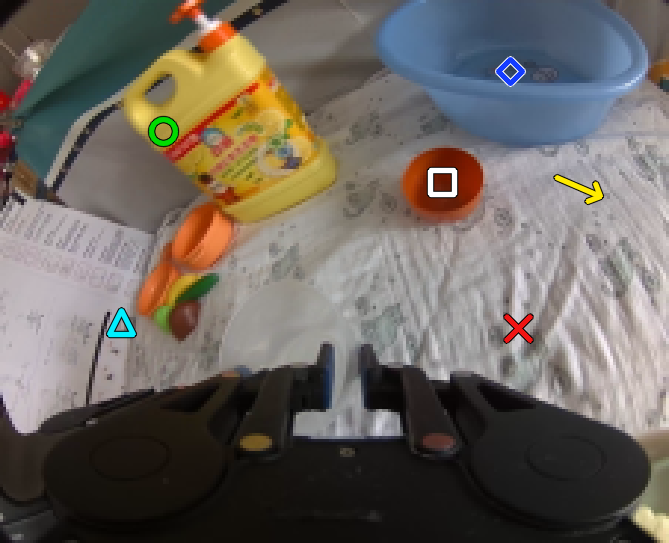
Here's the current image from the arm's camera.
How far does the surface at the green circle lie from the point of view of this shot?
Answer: 0.250 metres
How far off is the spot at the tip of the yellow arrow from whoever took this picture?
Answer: 0.185 metres
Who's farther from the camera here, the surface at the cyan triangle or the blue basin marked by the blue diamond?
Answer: the surface at the cyan triangle
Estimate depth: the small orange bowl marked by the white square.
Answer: 0.252 metres
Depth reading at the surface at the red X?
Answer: 0.184 metres
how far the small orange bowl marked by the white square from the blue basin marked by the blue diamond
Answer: 0.202 metres
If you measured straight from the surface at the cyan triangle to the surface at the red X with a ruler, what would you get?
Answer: 0.615 metres
